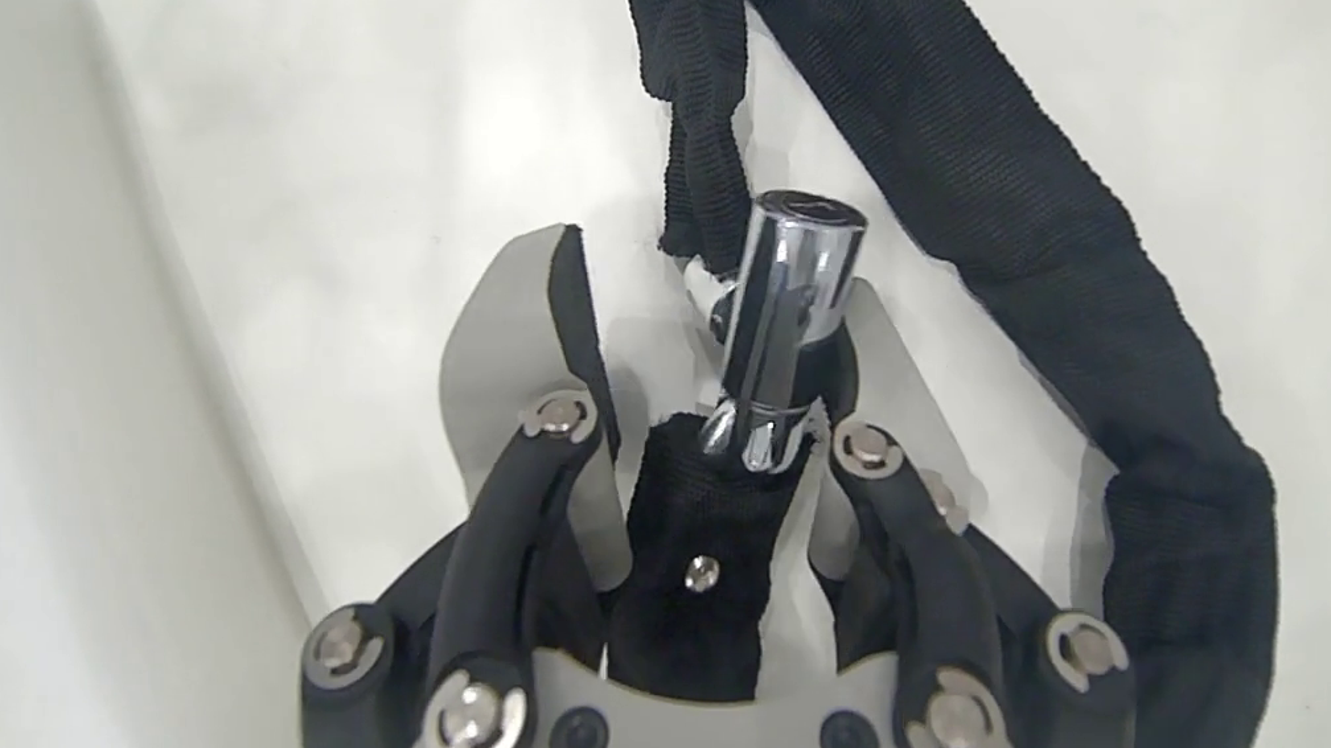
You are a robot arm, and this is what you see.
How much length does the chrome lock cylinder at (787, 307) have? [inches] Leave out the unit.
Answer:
1.9
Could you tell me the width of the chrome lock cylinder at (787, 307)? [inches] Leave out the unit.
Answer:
0.6
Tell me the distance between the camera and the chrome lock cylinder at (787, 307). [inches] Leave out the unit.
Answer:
4.0
